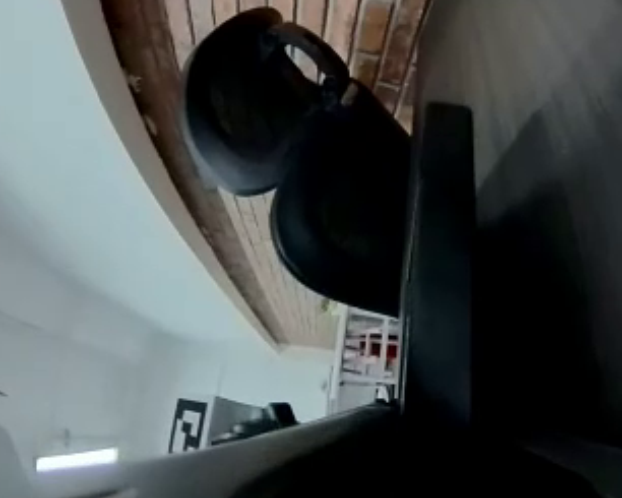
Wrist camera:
nearest pick (pixel <236, 244>, pixel <179, 61>)	Pixel <179, 61>
camera range to pixel <257, 177>	0.34 m
more distant of pixel <253, 285> / pixel <232, 226>	Pixel <253, 285>
straight-line distance pixel <218, 356> to pixel <253, 285>	2.28 m
distance camera to pixel <218, 356>	3.49 m
pixel <236, 244> / pixel <257, 177> distance	0.97 m
distance between pixel <232, 226> and pixel <179, 61>	0.61 m
